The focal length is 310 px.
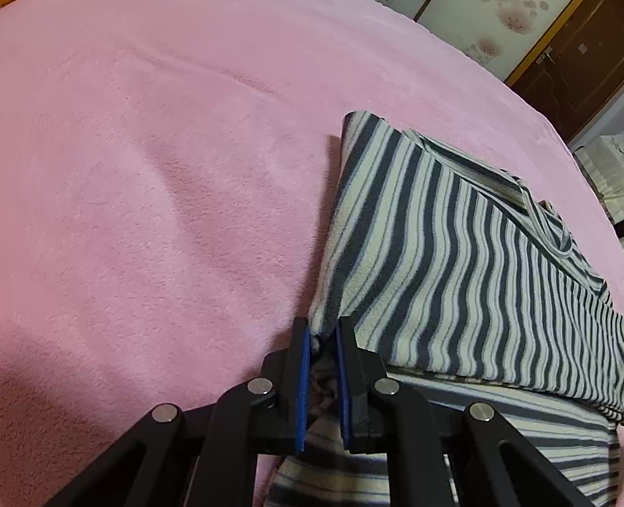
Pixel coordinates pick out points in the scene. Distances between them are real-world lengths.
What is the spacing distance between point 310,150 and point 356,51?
0.758 feet

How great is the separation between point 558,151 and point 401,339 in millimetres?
977

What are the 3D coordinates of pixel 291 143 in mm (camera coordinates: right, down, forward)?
(-13, -66, 176)

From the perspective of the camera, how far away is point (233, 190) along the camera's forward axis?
146mm

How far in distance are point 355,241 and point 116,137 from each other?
0.137 m

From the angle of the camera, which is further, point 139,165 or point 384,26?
point 384,26

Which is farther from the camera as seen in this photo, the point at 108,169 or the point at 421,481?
the point at 108,169

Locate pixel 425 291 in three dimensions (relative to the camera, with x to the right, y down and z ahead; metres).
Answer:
(0.056, 0.019, 0.143)

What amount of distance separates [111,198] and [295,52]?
0.214 m

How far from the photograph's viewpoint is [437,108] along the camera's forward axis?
0.303m

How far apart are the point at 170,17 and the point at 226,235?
0.249 meters

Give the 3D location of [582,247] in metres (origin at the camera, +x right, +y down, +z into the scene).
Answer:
(0.371, -0.007, 0.302)

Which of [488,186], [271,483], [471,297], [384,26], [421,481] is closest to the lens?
[421,481]

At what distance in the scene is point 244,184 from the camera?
0.494ft

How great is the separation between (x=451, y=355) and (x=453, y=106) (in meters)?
0.344

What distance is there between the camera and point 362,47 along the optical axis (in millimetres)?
339

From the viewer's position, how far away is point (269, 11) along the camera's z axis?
0.302m

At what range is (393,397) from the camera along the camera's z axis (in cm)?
7.3

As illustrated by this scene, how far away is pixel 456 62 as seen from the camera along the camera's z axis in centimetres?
67.6

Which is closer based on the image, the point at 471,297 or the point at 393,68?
the point at 471,297

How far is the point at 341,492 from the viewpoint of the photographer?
0.298 feet

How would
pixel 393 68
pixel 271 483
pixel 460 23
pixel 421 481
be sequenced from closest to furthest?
pixel 421 481, pixel 271 483, pixel 393 68, pixel 460 23

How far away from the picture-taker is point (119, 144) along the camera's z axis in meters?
0.131
